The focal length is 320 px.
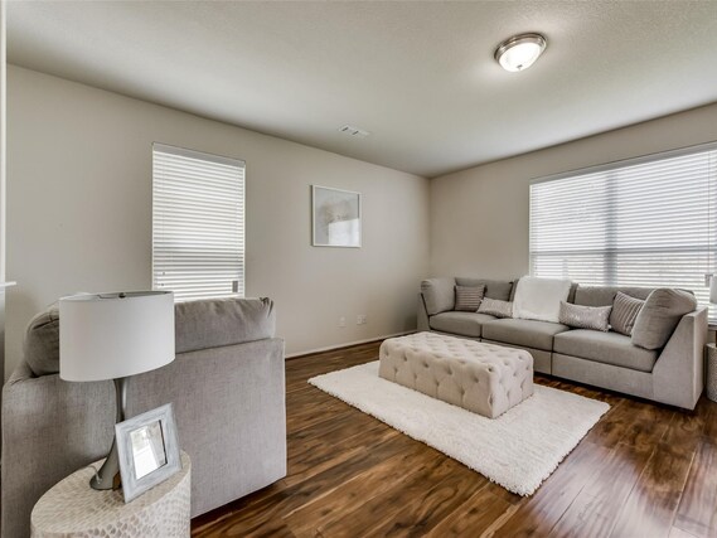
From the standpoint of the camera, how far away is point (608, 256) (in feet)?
11.9

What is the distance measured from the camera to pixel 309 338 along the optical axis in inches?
163

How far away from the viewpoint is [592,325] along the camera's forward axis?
320 cm

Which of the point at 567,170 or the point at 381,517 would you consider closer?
the point at 381,517

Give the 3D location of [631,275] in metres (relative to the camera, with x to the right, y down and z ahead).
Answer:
(2.99, 0.07, 3.45)

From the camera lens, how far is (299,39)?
2154 mm

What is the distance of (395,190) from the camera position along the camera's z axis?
514 cm

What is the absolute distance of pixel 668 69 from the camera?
2.39 m

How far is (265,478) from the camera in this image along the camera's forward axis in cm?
163

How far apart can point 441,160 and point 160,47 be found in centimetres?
353

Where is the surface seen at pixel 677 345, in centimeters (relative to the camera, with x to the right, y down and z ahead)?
(245, 59, 243)

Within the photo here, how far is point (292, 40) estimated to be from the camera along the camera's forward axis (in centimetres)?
217

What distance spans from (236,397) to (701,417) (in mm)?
3208

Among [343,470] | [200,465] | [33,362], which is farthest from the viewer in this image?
[343,470]

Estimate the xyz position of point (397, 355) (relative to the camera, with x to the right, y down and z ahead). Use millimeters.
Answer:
(361, 792, 2946)

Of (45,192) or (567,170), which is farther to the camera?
(567,170)

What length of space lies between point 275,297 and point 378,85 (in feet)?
8.18

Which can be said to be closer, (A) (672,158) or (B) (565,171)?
(A) (672,158)

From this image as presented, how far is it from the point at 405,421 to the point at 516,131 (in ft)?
10.7

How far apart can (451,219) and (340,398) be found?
11.8 ft

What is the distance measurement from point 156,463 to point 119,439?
16cm

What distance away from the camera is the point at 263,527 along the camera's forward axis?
1.41m

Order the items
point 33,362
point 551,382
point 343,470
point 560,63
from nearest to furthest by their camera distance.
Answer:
point 33,362, point 343,470, point 560,63, point 551,382
